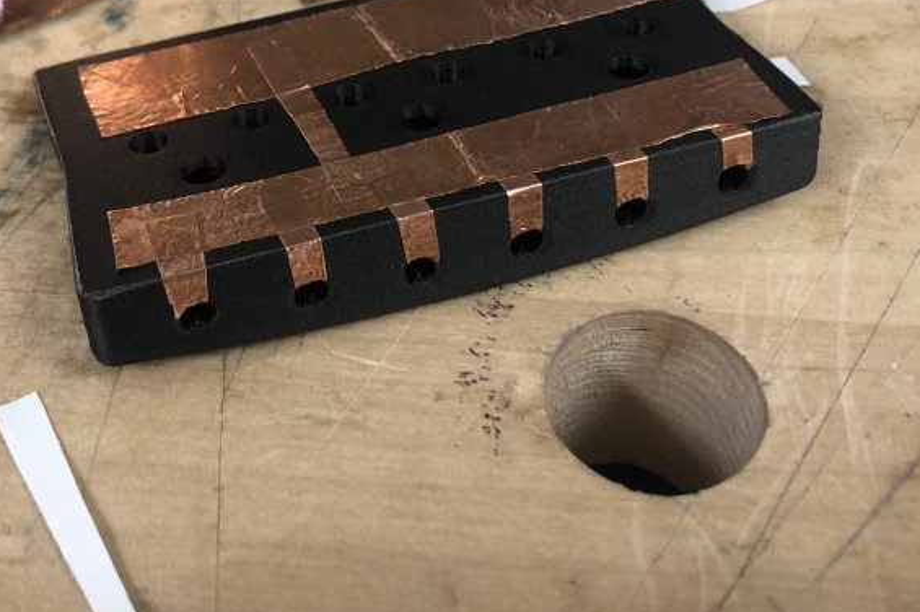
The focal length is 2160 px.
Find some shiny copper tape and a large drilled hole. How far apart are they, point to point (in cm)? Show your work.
Shiny copper tape: at (445, 166), depth ≈ 21.2 cm
Large drilled hole: at (655, 402), depth ≈ 21.6 cm
Offset across the image ≈ 3.2 cm
Depth offset = 21.6 − 21.2 = 0.4 cm
Distance = √(offset across the image² + depth offset²) = √(3.2² + 0.4²) = 3.2 cm
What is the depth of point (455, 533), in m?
0.20
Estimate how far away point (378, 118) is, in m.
0.22
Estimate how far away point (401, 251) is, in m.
0.21
